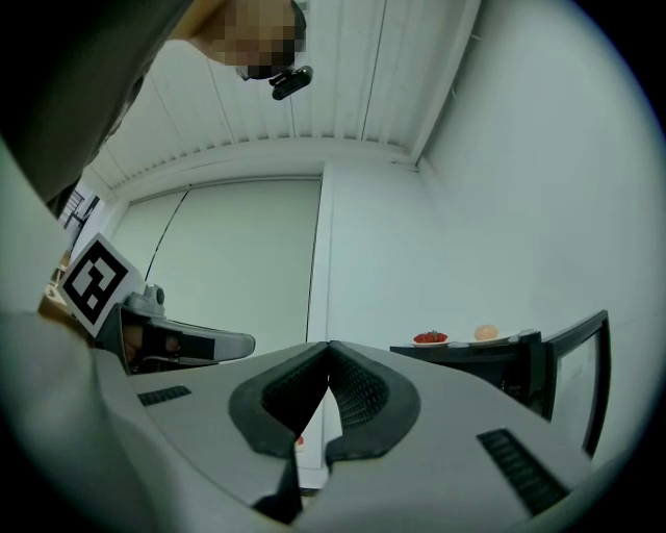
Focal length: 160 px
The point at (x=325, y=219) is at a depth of 1097 mm.
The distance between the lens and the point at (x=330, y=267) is 959 mm.
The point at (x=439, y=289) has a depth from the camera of 907 mm.
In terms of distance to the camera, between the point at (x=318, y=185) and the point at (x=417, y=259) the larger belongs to the point at (x=318, y=185).
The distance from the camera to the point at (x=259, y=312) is 1009 mm.
